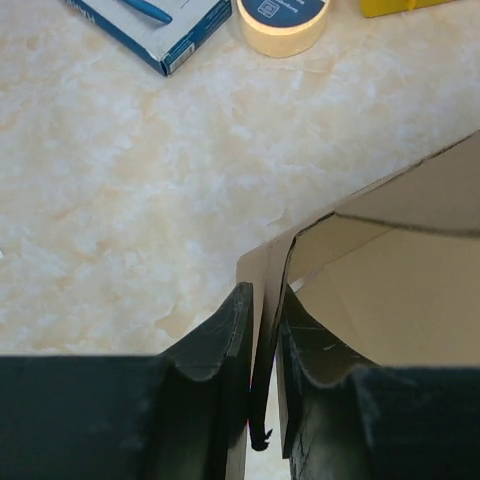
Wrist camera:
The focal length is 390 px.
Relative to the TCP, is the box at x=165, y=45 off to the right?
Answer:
no
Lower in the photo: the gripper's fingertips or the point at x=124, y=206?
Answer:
the gripper's fingertips
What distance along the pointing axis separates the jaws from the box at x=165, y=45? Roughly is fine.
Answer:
34 cm
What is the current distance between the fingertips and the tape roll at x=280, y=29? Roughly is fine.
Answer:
35 cm
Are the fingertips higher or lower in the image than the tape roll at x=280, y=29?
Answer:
lower
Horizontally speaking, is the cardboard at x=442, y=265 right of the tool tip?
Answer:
yes
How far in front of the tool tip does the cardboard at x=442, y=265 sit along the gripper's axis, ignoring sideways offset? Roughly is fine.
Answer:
13 cm
